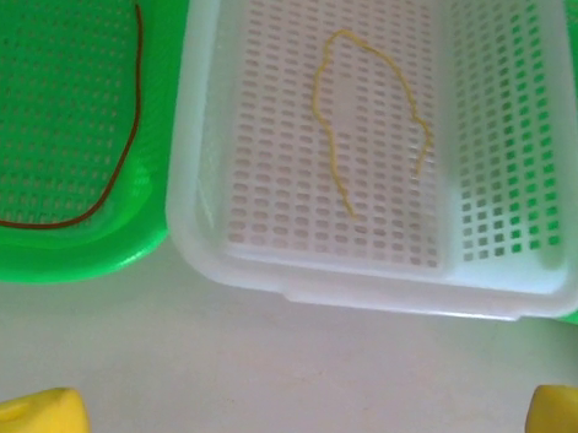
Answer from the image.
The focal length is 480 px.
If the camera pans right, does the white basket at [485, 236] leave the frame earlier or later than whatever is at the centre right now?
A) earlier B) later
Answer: B)
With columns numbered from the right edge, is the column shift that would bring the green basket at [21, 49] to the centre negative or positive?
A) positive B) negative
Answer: B)
